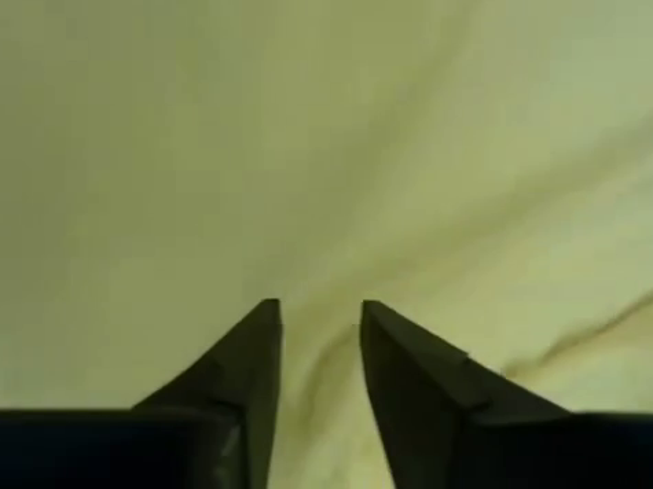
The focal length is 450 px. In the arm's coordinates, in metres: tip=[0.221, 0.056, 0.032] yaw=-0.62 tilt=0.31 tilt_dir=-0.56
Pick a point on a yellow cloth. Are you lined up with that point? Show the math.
Yellow cloth: pixel (437, 153)
Going straight down, the gripper lands at: (284, 268)
Offset right in the image ≈ 0.052 m
Offset up in the image ≈ 0.035 m
Image right, in the arm's axes = (cos(yaw), sin(yaw)) = (cos(-0.62), sin(-0.62)) = (0.814, -0.581)
Image up, in the arm's axes = (-sin(yaw), cos(yaw)) = (0.581, 0.814)
Move = offset right × image right + offset up × image up = 0.052 × (0.814, -0.581) + 0.035 × (0.581, 0.814) = (0.063, -0.002) m
New position = tip + move = (0.221, 0.056) + (0.063, -0.002) = (0.284, 0.054) m
Distance to move = √(0.063² + (-0.002)²) = 0.063 m
Lined up (within 0.02 m)? 0.063 ≥ 0.02, so no
